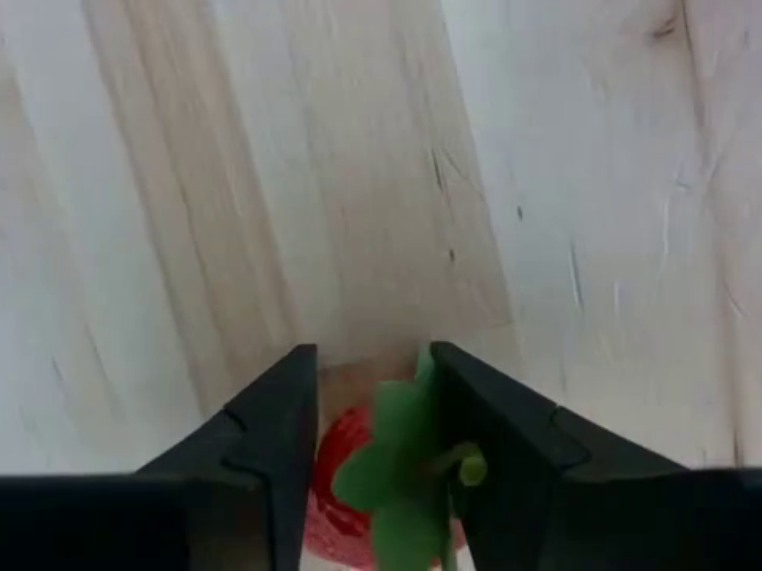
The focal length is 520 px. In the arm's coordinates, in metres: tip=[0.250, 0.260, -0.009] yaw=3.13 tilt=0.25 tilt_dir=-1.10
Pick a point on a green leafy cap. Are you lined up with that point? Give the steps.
Green leafy cap: at (384, 467)
Going straight down, the gripper lands at: (383, 370)
Gap right in the image ≈ 0.001 m
Gap up in the image ≈ -0.010 m
Image right, in the arm's axes = (cos(yaw), sin(yaw)) = (cos(3.13), sin(3.13)) = (-1.000, 0.012)
Image up, in the arm's axes = (-sin(yaw), cos(yaw)) = (-0.012, -1.000)
Move = gap right × image right + gap up × image up = 0.001 × (-1.000, 0.012) + (-0.010) × (-0.012, -1.000) = (-0.001, 0.010) m
New position = tip + move = (0.250, 0.260) + (-0.001, 0.010) = (0.249, 0.270) m
Length of the move = √((-0.001)² + 0.010²) = 0.010 m
Lined up (within 0.02 m)? 0.010 < 0.02, so yes
